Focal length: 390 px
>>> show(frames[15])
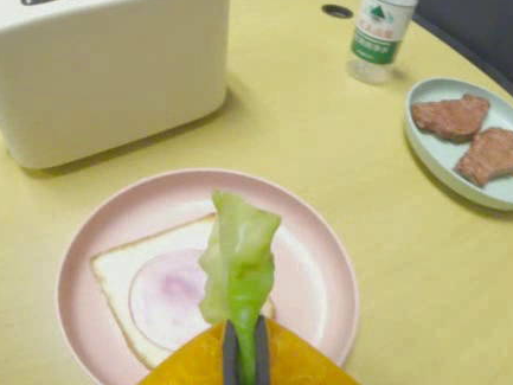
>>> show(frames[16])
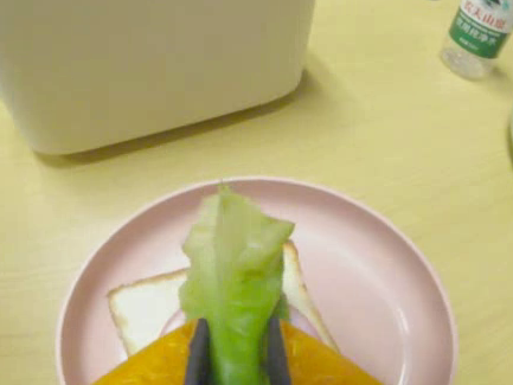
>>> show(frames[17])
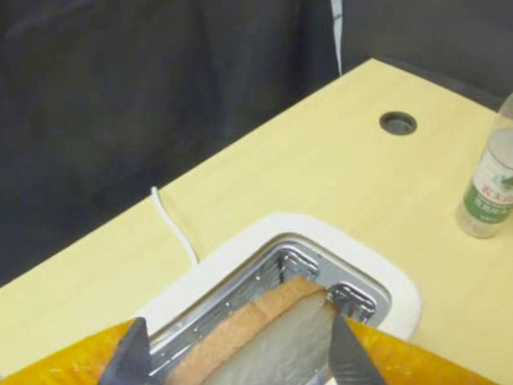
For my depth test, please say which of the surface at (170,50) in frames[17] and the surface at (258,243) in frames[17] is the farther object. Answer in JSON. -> {"answer": "surface at (170,50) in frames[17]"}
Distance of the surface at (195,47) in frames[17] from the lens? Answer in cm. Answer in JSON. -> {"answer_cm": 61.9}
